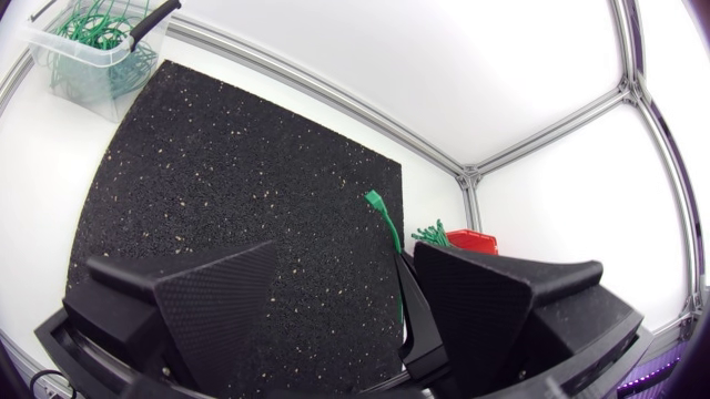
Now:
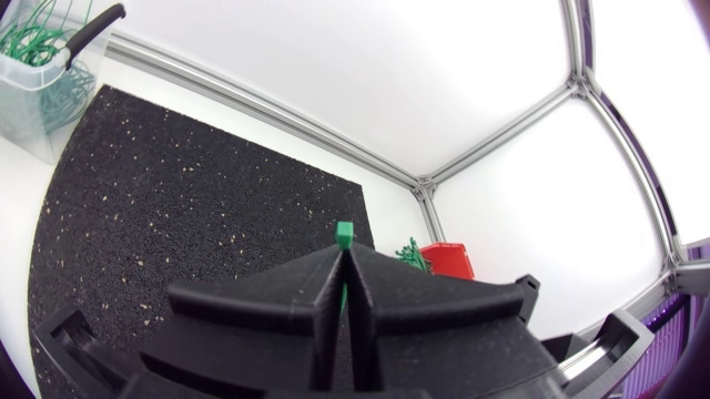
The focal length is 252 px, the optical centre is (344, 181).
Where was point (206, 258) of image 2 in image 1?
[239, 207]
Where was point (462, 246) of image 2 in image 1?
[493, 239]
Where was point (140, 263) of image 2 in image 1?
[182, 203]
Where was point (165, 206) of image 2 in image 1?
[211, 161]
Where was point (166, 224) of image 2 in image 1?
[210, 175]
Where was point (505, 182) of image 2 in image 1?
[548, 181]
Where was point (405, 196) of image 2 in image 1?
[448, 182]
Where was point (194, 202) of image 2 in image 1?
[237, 160]
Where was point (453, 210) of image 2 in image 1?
[494, 203]
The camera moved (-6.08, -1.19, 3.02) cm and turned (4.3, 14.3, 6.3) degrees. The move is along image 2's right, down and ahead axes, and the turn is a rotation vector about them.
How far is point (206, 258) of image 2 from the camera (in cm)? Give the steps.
Match in image 1: (239, 207)
Lens distortion: too large to triangulate
Depth by eye ≈ 27.5 cm
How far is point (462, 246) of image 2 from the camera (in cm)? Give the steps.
Match in image 1: (493, 239)
Lens distortion: too large to triangulate
Depth by eye ≈ 64.6 cm
